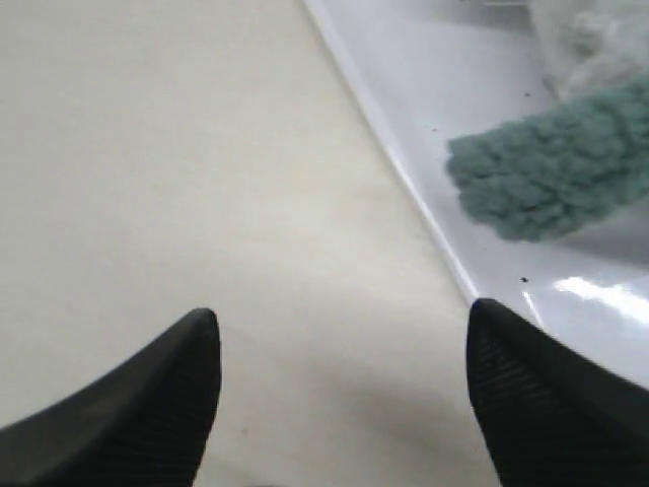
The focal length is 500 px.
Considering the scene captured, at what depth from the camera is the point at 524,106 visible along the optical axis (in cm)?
20.0

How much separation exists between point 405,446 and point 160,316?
120 mm

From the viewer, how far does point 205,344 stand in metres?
0.10

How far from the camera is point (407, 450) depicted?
0.19 meters

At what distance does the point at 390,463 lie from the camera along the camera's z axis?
194 mm

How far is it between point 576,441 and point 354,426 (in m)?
0.14

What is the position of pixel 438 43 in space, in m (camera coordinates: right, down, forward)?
(0.049, -0.077, 0.214)

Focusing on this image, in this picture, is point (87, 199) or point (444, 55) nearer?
point (444, 55)

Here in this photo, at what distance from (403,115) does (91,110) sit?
163mm

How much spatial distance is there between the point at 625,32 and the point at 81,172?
23.9 cm

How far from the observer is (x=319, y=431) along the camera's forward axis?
203mm

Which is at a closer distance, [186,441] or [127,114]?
[186,441]

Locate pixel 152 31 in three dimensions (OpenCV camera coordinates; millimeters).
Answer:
(-88, -99, 261)

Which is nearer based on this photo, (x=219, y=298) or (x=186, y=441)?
(x=186, y=441)

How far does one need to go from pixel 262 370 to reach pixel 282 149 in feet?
0.32

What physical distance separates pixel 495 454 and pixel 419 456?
0.329ft

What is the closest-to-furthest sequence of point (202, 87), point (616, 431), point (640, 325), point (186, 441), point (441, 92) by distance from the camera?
point (616, 431)
point (186, 441)
point (640, 325)
point (441, 92)
point (202, 87)

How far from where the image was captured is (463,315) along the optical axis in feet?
0.64

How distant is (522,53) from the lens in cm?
20.4

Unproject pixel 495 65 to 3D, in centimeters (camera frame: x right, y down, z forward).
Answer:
(7.0, -6.4, 20.6)

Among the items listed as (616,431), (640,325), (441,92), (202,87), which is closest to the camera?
(616,431)

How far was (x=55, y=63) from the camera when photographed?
0.28 m

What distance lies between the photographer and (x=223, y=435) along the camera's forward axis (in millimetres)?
213
